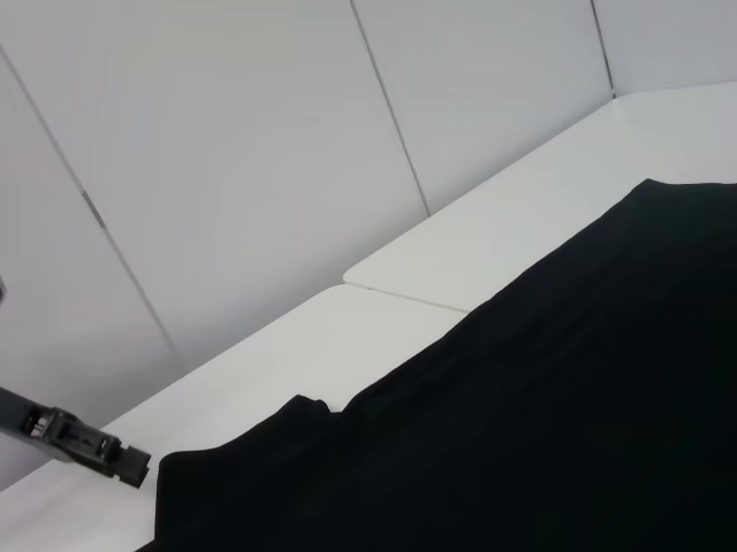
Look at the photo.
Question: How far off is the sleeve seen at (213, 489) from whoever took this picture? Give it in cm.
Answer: roughly 56.0 cm

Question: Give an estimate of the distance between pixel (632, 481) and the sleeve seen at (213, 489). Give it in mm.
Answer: roughly 323 mm

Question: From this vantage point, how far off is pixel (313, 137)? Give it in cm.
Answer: roughly 88.5 cm

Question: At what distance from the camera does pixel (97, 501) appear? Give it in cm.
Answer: roughly 61.8 cm

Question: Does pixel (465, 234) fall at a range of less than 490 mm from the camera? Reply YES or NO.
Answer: NO

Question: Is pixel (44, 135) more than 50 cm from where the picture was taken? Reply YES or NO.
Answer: YES

